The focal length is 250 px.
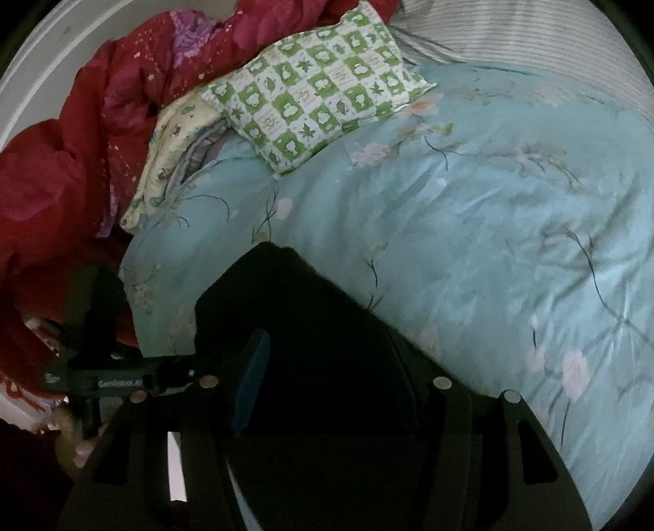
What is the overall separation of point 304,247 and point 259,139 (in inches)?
8.85

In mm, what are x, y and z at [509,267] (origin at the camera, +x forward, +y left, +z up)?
(150, -138, 2)

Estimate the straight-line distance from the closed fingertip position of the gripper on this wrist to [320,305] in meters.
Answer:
0.043

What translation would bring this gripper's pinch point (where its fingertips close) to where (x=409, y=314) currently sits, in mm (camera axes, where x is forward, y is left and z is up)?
(43, -61, 5)

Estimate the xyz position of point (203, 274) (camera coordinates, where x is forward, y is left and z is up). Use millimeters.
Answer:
(307, 160, -5)

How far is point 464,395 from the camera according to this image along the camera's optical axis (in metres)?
0.066

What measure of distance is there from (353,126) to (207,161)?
10.96 inches

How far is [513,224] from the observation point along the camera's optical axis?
16.3 cm

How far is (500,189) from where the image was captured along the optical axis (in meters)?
0.184

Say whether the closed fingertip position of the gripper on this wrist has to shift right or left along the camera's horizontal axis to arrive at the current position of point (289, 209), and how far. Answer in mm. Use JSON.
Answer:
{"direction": "left", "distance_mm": 43}

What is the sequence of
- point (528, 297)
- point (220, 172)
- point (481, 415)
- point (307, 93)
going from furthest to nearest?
point (220, 172) > point (307, 93) > point (528, 297) > point (481, 415)

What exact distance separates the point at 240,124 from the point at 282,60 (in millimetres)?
132

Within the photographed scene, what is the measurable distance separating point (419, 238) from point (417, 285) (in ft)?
0.151

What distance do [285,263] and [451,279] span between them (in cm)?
13.2

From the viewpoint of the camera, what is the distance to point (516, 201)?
0.170 meters

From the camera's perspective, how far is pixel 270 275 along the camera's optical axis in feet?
0.653

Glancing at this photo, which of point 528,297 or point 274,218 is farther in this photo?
point 274,218

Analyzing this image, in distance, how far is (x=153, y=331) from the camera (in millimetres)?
295

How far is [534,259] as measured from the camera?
0.140 metres

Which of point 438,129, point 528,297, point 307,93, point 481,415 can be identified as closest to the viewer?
point 481,415

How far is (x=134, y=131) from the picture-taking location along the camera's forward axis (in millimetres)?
290

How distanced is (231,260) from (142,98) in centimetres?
35.2

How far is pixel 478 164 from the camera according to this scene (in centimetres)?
21.2

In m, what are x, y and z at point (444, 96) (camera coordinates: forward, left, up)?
(0.305, -0.198, 0.288)

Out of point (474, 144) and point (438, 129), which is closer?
point (474, 144)

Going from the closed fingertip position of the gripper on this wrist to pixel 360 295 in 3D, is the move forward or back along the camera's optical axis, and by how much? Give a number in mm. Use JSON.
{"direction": "forward", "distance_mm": 72}

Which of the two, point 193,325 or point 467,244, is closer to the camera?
point 467,244
